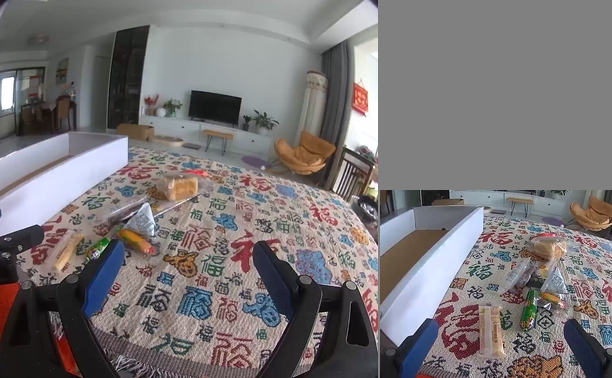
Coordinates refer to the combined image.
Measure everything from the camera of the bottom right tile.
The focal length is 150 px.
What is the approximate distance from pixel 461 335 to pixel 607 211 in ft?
8.763

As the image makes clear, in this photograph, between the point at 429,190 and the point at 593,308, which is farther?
the point at 429,190

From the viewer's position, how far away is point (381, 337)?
0.133m

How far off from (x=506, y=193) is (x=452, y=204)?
1.060 metres

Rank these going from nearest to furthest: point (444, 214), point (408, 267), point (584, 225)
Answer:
point (408, 267) → point (444, 214) → point (584, 225)

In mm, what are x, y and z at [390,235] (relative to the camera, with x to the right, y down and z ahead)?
(-371, -165, 404)

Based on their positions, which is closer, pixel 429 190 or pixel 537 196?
pixel 537 196

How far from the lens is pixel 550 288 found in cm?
26.6

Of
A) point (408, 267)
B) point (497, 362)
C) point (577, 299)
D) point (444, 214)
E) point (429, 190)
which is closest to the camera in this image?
point (497, 362)

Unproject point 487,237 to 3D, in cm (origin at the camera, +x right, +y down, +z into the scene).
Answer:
(-2.9, -16.2, 49.9)

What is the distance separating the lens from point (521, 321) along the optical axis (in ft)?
0.760

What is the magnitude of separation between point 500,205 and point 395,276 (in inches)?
108.90

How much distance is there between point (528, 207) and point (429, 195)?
7.375ft

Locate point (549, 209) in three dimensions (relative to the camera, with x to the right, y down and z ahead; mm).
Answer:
(1017, -1420, 2457)

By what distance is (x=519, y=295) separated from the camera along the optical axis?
301 millimetres

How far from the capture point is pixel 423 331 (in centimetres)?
8.7

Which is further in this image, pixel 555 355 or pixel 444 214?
pixel 444 214

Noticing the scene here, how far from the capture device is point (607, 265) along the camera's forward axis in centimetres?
41.9

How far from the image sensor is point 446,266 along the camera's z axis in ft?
0.897

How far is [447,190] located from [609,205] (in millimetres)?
3174

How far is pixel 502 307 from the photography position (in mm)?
273

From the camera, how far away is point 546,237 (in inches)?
15.12

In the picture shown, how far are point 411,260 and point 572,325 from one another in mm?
413
